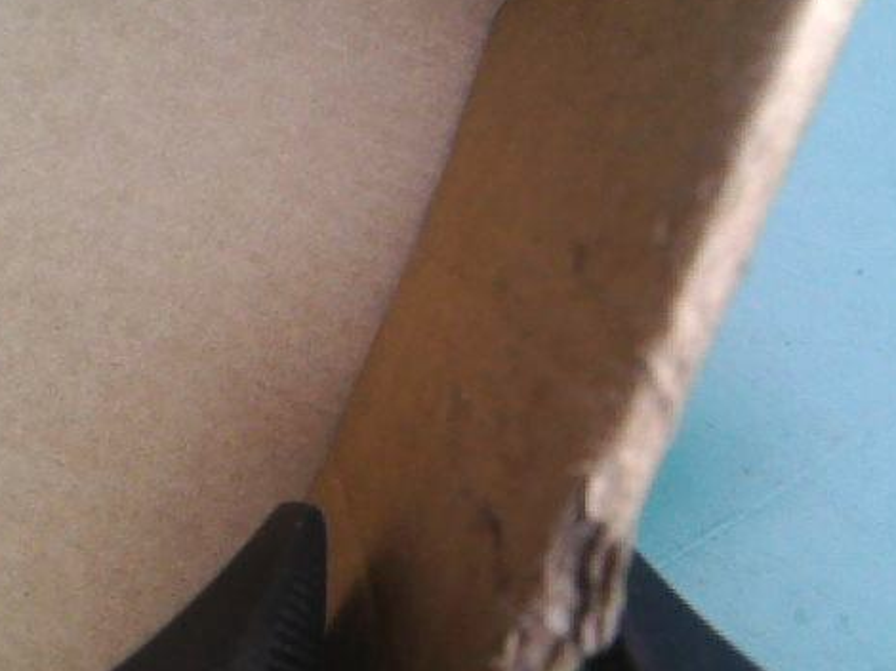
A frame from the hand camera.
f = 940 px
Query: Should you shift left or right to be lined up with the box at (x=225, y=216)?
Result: Left.
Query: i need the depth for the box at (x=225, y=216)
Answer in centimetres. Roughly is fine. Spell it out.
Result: Sixteen centimetres.
